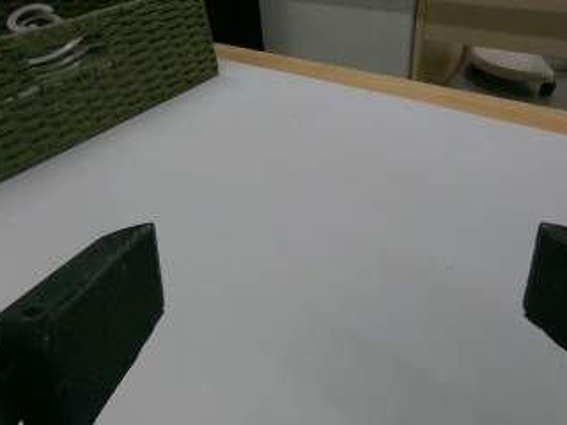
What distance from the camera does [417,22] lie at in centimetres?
134.9

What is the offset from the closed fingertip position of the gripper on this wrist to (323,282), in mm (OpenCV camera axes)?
(12, 42, 154)

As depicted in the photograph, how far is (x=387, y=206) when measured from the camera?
0.315 m

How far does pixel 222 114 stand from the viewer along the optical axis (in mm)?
472

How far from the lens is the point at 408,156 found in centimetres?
36.3

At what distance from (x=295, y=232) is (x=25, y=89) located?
0.314m

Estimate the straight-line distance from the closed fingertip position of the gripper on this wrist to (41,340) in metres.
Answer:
0.075

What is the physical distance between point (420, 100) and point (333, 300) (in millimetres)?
322

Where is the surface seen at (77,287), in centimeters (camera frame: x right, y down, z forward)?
(-3.5, 1.3, 6.8)

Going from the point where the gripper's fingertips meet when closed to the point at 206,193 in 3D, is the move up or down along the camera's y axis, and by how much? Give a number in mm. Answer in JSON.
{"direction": "up", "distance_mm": 23}

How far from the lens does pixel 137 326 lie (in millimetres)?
85

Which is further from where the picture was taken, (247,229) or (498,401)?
(247,229)

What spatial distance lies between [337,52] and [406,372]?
1.579 meters

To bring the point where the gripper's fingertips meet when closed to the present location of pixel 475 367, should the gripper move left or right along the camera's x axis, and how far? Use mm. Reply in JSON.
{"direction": "right", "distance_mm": 91}

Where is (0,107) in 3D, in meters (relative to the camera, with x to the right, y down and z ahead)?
(-0.272, -0.102, 0.387)

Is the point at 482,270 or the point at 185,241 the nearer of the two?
the point at 482,270

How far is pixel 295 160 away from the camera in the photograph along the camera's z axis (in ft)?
1.247

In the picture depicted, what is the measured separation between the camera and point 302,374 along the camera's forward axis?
0.717 feet

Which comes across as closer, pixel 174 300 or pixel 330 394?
pixel 330 394

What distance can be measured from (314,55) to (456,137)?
1.417 m

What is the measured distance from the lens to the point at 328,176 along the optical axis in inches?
13.97

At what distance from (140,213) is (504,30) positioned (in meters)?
1.350

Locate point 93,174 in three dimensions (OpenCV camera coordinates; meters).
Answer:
(-0.194, -0.039, 0.405)

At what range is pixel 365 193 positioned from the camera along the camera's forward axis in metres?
0.330

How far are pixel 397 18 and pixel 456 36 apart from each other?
0.715 feet

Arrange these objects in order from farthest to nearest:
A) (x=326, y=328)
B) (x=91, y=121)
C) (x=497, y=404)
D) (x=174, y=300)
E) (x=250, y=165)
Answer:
(x=91, y=121) → (x=250, y=165) → (x=174, y=300) → (x=326, y=328) → (x=497, y=404)

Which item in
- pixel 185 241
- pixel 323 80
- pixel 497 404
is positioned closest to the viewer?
pixel 497 404
